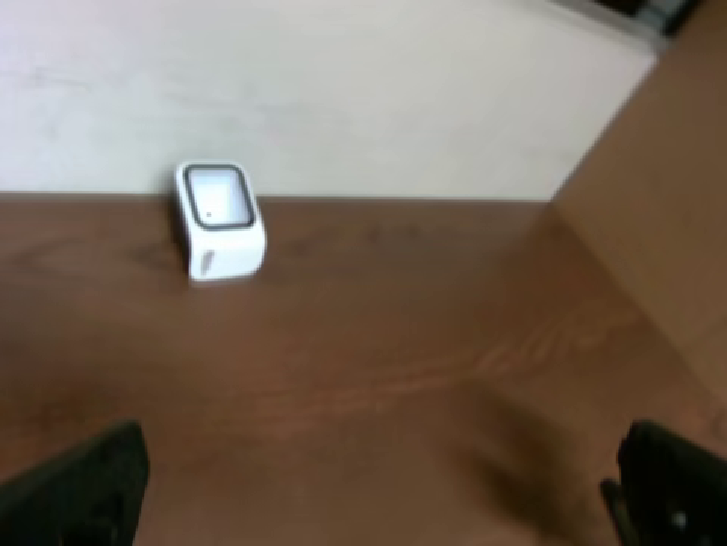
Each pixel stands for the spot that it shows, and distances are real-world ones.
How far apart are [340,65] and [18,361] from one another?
0.46 metres

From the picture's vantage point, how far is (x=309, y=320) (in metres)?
0.61

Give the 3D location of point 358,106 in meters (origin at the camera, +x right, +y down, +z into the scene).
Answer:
(-0.007, -0.222, 0.658)

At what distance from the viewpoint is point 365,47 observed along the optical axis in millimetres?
592

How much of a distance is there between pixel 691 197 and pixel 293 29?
0.77 meters

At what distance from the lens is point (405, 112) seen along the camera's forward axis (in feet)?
2.31

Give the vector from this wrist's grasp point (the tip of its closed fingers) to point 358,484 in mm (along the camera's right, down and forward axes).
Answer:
(-7, 179, 399)

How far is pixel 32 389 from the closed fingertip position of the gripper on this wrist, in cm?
44.8

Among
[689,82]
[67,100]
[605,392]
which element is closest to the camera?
[67,100]

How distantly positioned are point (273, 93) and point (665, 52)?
2.447 feet

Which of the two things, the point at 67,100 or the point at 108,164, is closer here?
the point at 67,100

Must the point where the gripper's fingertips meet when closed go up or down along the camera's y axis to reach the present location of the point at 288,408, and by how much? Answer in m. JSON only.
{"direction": "down", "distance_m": 0.109}

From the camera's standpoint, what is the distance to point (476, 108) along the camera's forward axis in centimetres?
75.8

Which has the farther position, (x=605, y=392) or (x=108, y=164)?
(x=605, y=392)

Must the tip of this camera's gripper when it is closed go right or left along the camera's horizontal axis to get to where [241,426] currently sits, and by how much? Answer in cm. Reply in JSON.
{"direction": "left", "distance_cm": 12.2}

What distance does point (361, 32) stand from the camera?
0.57 metres

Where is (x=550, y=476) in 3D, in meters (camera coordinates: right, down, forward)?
(0.232, 0.253, 0.600)

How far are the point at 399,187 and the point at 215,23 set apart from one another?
0.41 m

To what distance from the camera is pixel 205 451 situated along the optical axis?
17.97 inches

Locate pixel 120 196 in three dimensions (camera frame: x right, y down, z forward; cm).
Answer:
(-29.9, -9.4, 61.3)

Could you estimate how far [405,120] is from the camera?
71.5 centimetres

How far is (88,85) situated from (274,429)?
39.1cm

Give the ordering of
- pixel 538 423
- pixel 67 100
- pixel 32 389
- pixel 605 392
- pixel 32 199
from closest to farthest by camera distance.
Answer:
pixel 32 389 < pixel 67 100 < pixel 32 199 < pixel 538 423 < pixel 605 392

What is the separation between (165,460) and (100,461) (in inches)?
15.76

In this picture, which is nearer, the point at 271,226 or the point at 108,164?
the point at 108,164

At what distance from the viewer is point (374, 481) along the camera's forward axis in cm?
50.5

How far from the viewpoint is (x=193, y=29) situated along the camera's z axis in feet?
1.62
